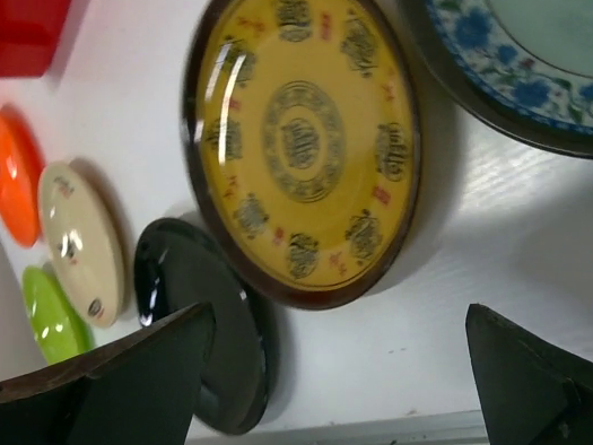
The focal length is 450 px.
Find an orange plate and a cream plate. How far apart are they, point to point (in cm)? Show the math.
Orange plate: pixel (12, 162), depth ≈ 45.3 cm
Cream plate: pixel (78, 228), depth ≈ 41.2 cm
Gap across the image ≈ 11.9 cm
Depth gap = 45.3 - 41.2 = 4.1 cm
Total distance = sqrt(gap across the image^2 + depth gap^2) = sqrt(11.9^2 + 4.1^2) = 12.6 cm
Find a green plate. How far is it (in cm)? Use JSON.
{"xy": [63, 339], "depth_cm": 50.1}
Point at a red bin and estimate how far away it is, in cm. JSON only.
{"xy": [23, 20], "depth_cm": 30.8}
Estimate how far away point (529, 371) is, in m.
0.097
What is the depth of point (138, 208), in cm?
33.3
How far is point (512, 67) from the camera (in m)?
0.138
